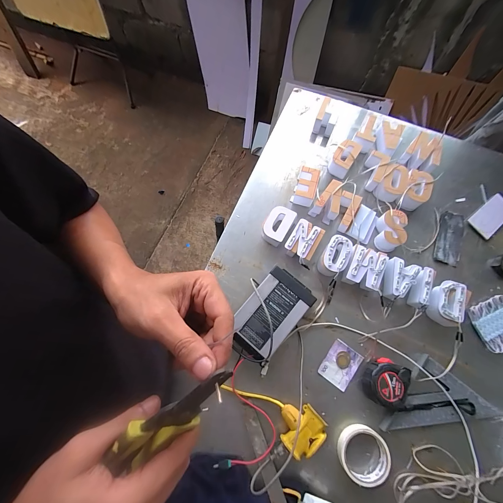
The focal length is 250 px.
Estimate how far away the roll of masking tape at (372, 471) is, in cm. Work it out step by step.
Endpoints: (364, 424), (364, 487)
Actual size ≈ 11.7 cm
Size in pixels = 487 - 424 = 63 px
Distance from the camera = focal length × actual size / size in pixels = 250 × 11.7 / 63 = 46.4 cm
